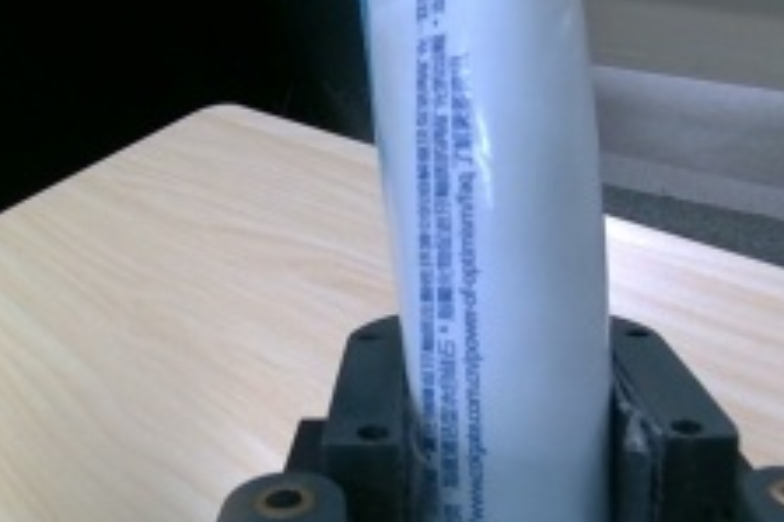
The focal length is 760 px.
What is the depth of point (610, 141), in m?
1.67
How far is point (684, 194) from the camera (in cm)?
160.4
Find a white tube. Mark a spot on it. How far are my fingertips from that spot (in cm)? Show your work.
Where the fingertips would meet: at (489, 376), depth: about 11.2 cm
White tube: at (477, 61), depth: about 8.0 cm
Ahead = object depth - fingertip depth = 8.0 - 11.2 = -3.2 cm
Right of the fingertips: about -0.4 cm
Down from the fingertips: about -3.5 cm
Total distance = sqrt(ahead^2 + right^2 + down^2) = sqrt((-3.2)^2 + (-0.4)^2 + (-3.5)^2) = 4.8 cm
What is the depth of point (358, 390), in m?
0.09
